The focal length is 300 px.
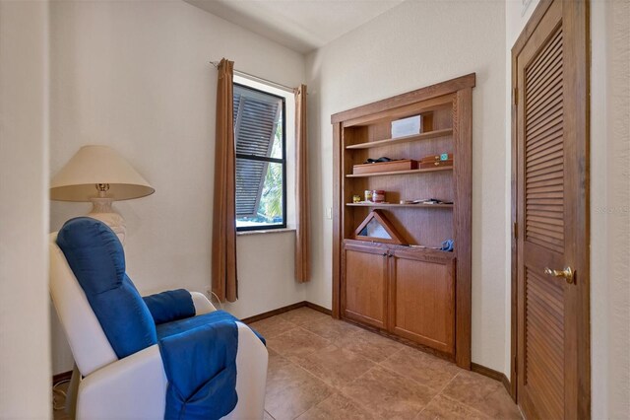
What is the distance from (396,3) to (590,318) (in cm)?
277

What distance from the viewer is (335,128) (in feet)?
10.5

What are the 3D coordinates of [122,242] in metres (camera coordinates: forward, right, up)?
(2.09, -1.34, -0.22)

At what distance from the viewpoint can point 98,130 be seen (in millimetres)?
2227

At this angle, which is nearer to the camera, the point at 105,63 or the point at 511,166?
the point at 511,166

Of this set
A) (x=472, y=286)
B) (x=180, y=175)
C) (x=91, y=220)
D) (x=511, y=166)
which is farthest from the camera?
(x=180, y=175)

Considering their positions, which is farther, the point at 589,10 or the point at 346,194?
the point at 346,194

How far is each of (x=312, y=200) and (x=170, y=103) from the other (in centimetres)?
173

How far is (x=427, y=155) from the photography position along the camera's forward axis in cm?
268

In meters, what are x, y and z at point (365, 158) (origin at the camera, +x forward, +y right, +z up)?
(3.22, 0.54, 0.55)

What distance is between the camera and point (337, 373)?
7.12 feet

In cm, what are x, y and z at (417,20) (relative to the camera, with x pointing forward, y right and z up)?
(257, 88, 162)

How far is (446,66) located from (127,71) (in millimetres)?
2514

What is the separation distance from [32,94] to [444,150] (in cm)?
269

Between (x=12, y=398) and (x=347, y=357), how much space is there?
2374mm

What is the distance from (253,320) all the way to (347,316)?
3.23ft

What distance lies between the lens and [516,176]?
1.80 m

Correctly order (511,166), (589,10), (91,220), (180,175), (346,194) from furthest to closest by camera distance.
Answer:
(346,194) → (180,175) → (511,166) → (91,220) → (589,10)

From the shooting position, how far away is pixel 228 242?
2791 mm

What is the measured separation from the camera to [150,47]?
2.46 m

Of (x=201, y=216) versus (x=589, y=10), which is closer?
(x=589, y=10)

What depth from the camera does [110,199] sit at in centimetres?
202

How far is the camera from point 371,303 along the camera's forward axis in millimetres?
2904
